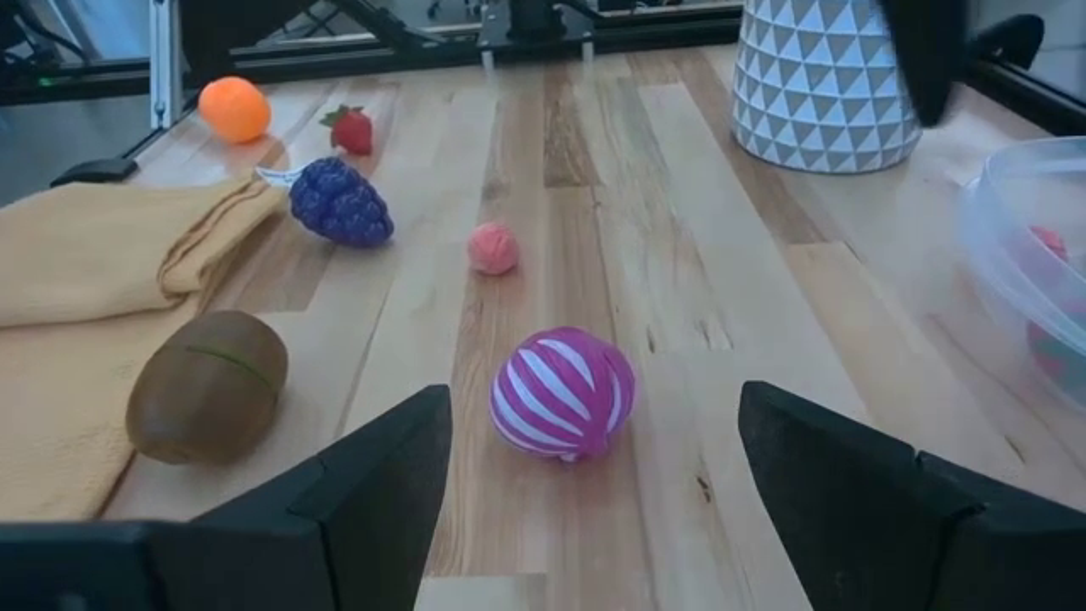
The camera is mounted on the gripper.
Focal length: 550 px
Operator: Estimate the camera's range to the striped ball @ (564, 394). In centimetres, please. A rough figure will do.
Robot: 19 centimetres
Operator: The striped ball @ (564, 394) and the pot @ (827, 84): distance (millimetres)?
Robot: 271 millimetres
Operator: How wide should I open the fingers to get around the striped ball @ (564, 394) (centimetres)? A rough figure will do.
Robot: 5 centimetres
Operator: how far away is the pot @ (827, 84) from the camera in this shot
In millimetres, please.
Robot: 329 millimetres
